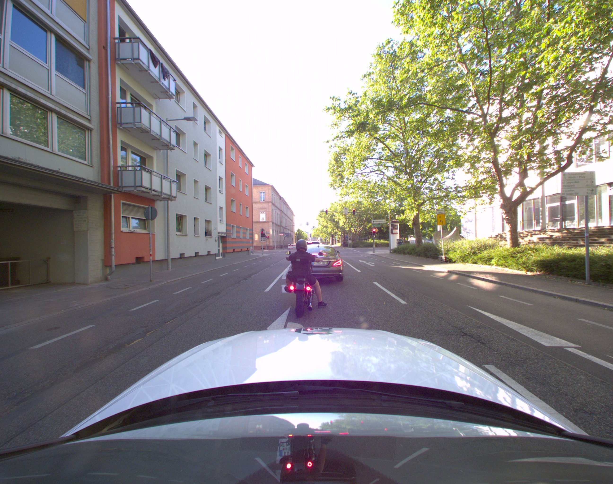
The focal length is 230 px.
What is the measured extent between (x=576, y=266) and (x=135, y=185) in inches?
671

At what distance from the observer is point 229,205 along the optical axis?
23.2 metres

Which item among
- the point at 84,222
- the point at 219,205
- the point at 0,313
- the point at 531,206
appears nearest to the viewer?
the point at 0,313

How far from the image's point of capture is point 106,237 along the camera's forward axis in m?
9.50

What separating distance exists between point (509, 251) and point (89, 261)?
17.9 meters

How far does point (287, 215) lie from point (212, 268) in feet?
203

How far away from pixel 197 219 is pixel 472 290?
16.9 meters

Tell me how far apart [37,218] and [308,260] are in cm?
1156

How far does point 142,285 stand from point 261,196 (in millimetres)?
46533

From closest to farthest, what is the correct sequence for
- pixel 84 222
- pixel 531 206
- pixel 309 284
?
pixel 309 284 → pixel 84 222 → pixel 531 206

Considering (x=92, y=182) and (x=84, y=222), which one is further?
(x=84, y=222)

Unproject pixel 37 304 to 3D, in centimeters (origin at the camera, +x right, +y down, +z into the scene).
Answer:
(-732, 170, 614)

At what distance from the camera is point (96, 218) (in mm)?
9150

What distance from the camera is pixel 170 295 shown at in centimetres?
726

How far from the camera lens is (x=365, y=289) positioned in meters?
7.26

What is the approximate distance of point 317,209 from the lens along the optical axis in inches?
2975

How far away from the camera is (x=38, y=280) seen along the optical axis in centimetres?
907

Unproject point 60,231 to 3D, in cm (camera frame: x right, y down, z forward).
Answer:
(-991, -36, 907)

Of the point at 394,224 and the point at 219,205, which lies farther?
the point at 394,224

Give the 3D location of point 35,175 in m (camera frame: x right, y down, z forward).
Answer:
(-7.94, -1.87, 6.62)

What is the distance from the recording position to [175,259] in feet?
47.2

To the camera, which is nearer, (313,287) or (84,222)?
(313,287)

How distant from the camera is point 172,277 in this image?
1075cm
